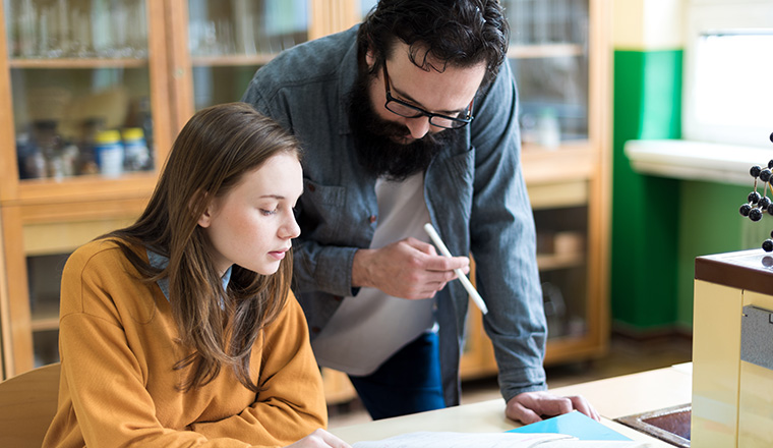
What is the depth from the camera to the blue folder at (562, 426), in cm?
119.2
